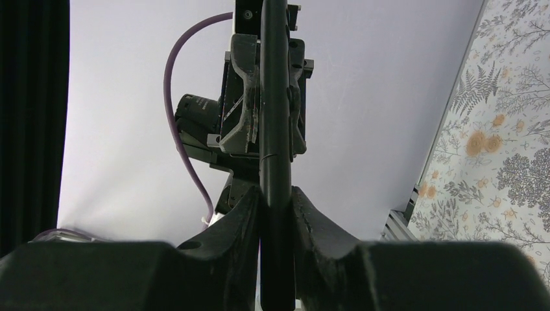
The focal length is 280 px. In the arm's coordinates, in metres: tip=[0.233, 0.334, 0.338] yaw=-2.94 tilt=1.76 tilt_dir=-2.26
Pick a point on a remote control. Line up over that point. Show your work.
Remote control: at (274, 129)
Going straight down, the gripper lands: right of the picture
Error right in the picture ≈ 0.030 m, after correcting for the viewing angle (in raw pixels, the point is left of the landing spot)
Error up in the picture ≈ -0.029 m
Picture right, in the arm's axes = (cos(yaw), sin(yaw)) = (cos(-2.94), sin(-2.94)) = (-0.980, -0.200)
Picture up, in the arm's axes = (-sin(yaw), cos(yaw)) = (0.200, -0.980)
Move = error right * picture right + error up * picture up = 0.030 * (-0.980, -0.200) + (-0.029) * (0.200, -0.980) = (-0.035, 0.022) m
New position = tip + move = (0.233, 0.334) + (-0.035, 0.022) = (0.198, 0.356) m
Length of the move = sqrt((-0.035)^2 + 0.022^2) = 0.041 m
Lined up before moving (within 0.02 m)? 0.041 >= 0.02, so no
